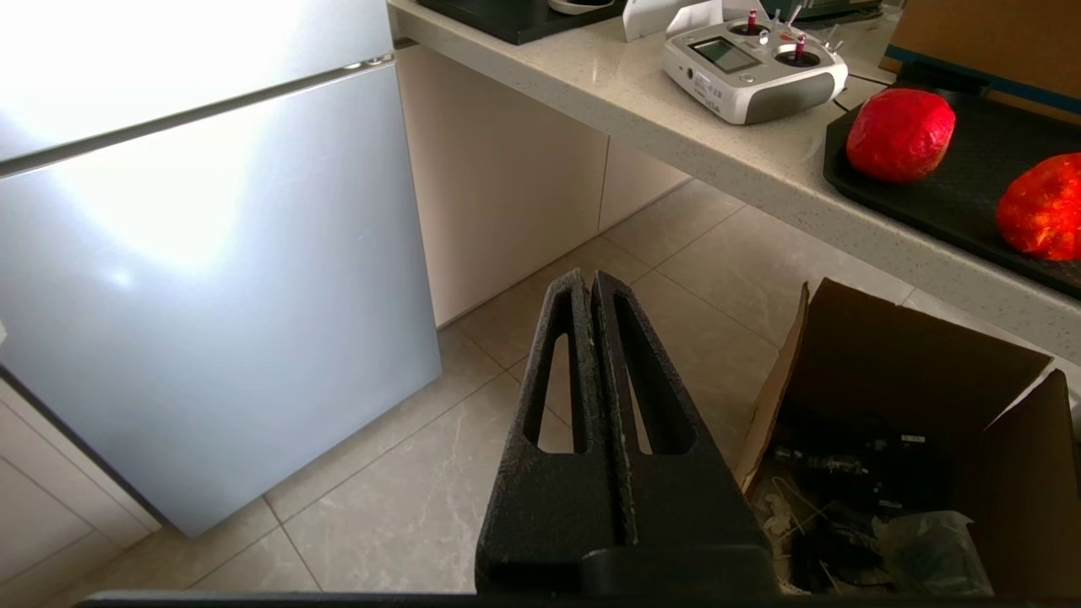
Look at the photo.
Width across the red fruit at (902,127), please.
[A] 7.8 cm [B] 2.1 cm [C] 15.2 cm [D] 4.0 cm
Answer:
[A]
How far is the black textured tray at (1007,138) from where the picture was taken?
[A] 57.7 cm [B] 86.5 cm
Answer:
[A]
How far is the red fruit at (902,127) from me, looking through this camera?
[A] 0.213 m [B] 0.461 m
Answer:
[B]
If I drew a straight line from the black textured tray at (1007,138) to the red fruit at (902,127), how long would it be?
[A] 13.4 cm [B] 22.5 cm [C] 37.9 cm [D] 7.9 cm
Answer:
[B]
